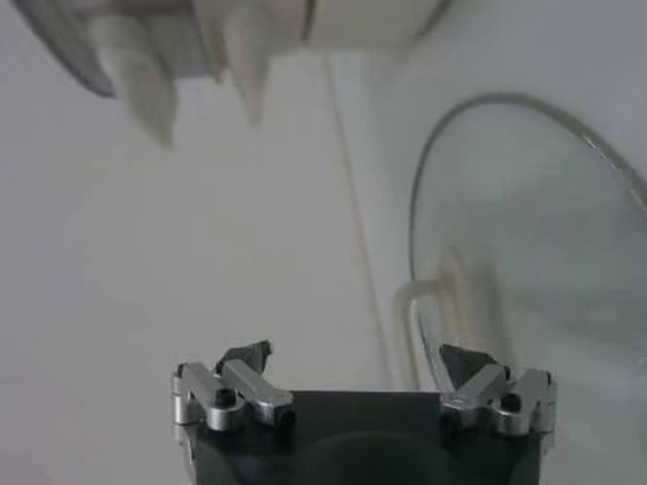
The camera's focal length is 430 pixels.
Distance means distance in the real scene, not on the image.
I'd like to know the distance between the spot at pixel (633, 200) and the spot at pixel (489, 133). Tell me briefly.
My estimate is 9.9 cm.
For the log: distance between the spot at pixel (542, 65) and the spot at pixel (328, 211)? Tell me briefly.
Estimated: 41.0 cm.
What's the z-distance of the spot at pixel (328, 211) from the camera? Tell me briefly.
Maybe 59.1 cm.
Tell me the distance from the camera to the spot at pixel (489, 133). Tell me briefly.
It's about 24.6 cm away.
Give me the depth of the spot at pixel (542, 65). Tell me briefly.
It's roughly 19.4 cm from the lens.
Compare the depth of the spot at pixel (633, 200) and the spot at pixel (505, 199); which is closer to the camera? Tell me briefly.
Closer: the spot at pixel (633, 200)
Could you work out the distance between the spot at pixel (581, 38) and the spot at pixel (485, 258)? Tell me briefly.
~14.4 cm
